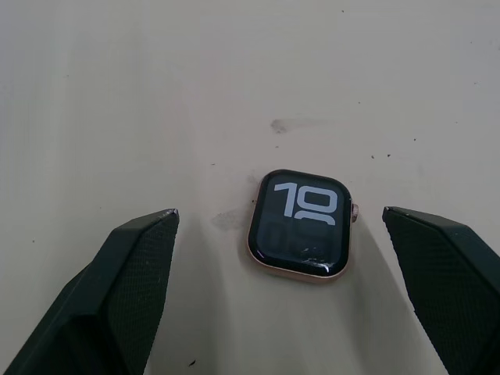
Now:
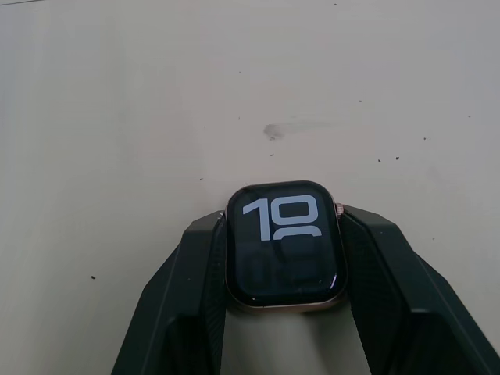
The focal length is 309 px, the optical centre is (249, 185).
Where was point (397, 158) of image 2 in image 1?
[388, 155]
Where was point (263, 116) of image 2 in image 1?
[271, 112]
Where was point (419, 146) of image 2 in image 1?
[409, 146]
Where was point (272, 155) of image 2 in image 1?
[276, 146]
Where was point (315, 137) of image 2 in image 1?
[316, 133]
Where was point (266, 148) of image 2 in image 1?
[272, 140]
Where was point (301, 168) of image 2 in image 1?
[302, 159]
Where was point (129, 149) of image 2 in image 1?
[150, 135]
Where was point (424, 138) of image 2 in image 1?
[414, 139]
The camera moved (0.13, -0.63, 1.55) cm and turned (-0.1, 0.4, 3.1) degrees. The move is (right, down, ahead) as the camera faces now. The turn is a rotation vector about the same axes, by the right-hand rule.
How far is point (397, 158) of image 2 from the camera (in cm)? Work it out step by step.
Same point in image 1: (388, 155)
Lens distortion: small
With the camera's turn undone = (388, 155) rotated by (0.1, -0.4, -3.1) degrees = (384, 147)
Disparity in x = 384 - 397 = -13 px
Pixels from centre = 384 - 249 = 135 px
Depth = (focal length * move right - pixels from centre * move ahead) / disparity = (309 * 0.13 - 135 * 1.55) / (-13) = (40.17 - 209.25) / (-13) = -169.08 / (-13) = 13.0 cm
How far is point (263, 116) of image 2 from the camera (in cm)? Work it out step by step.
Same point in image 1: (271, 112)
Lens distortion: small
With the camera's turn undone = (271, 112) rotated by (0.1, -0.4, -3.1) degrees = (265, 110)
Disparity in y = 110 - 116 = -6 px, too small to triangulate
Depth by eye ~ 13.6 cm
